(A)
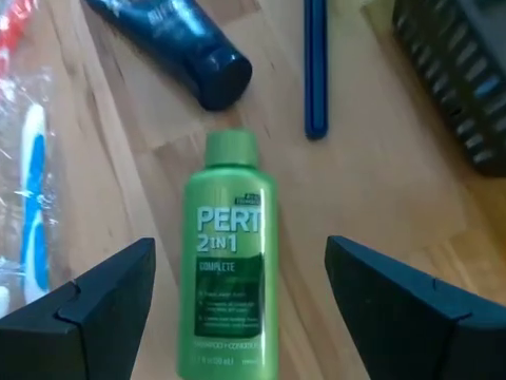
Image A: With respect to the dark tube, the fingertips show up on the right side of the frame.
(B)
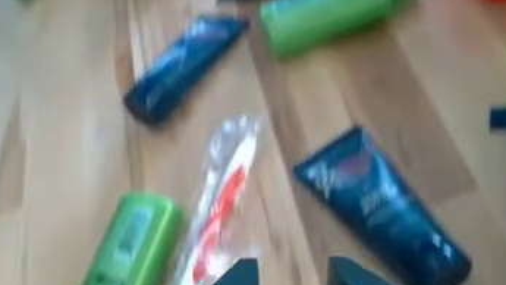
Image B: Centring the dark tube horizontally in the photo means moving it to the left.
